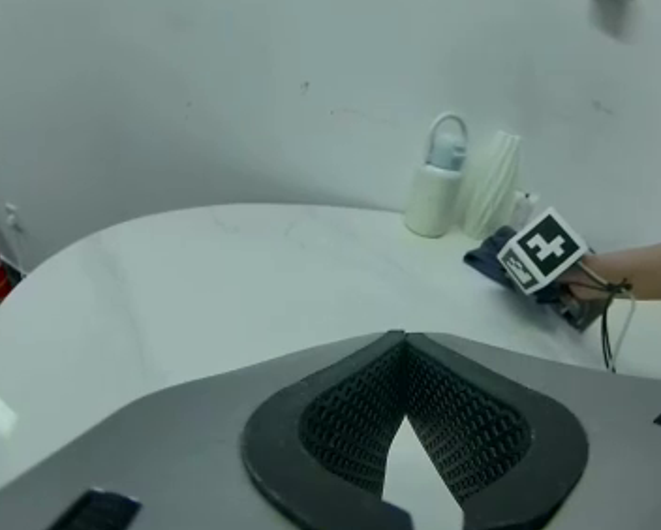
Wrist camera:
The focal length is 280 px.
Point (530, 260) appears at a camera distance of 265 millimetres.
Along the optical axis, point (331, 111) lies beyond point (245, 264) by 67 millimetres.
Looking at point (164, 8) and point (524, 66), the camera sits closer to point (524, 66).
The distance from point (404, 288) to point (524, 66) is 441 millimetres.
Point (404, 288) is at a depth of 388 millimetres.
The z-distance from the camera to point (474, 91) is 386 millimetres.
